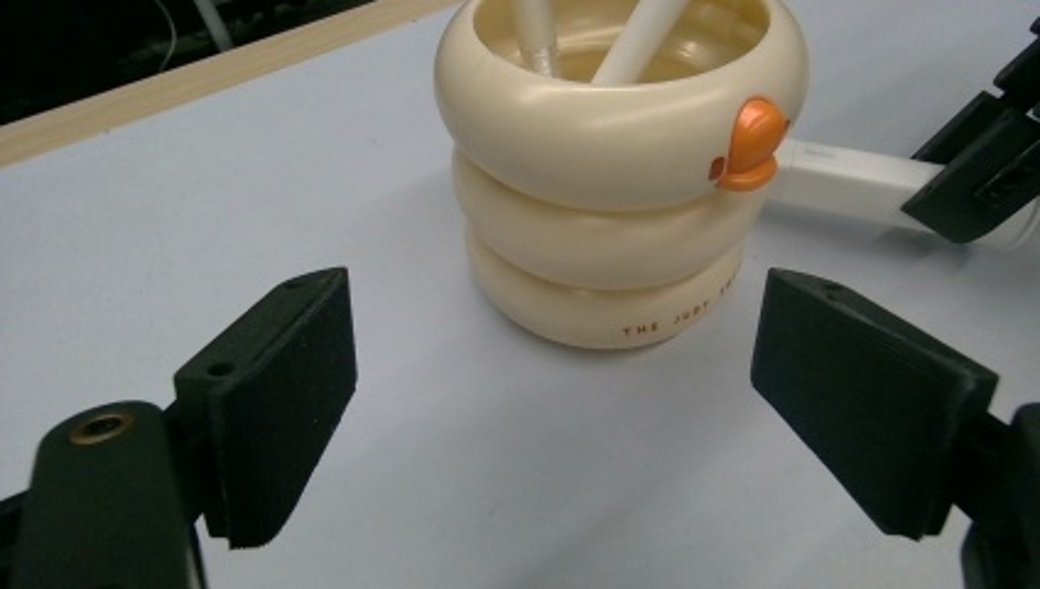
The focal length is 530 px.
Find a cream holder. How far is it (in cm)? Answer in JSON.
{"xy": [594, 165], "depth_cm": 12.2}
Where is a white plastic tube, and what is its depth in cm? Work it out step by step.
Location: (641, 33)
Endpoints: (621, 30), (655, 50)
Apparent size = √((655 - 621)² + (50 - 30)²) = 39 px
Physical size ≈ 1.2 cm
Depth = focal length · physical size / apparent size = 530 · 1.2 / 39 = 16.3 cm
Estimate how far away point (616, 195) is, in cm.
12.7
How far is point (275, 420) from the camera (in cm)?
7.4
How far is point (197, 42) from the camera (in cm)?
137.5
